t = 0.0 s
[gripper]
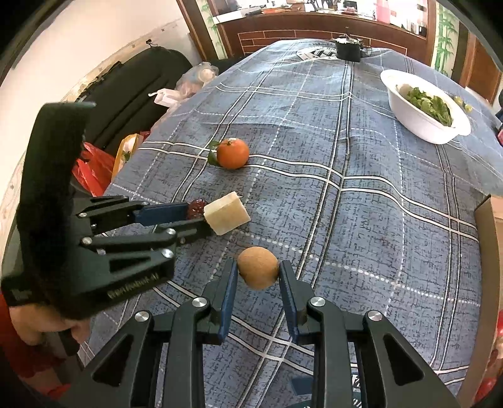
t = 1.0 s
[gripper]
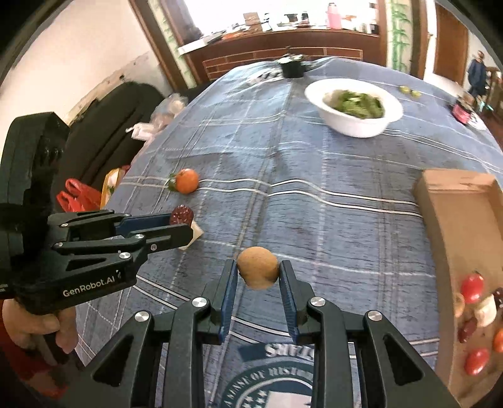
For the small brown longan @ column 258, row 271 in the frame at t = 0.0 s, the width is 0.024 meters.
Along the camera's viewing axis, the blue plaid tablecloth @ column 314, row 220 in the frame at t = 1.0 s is 0.196 meters out.
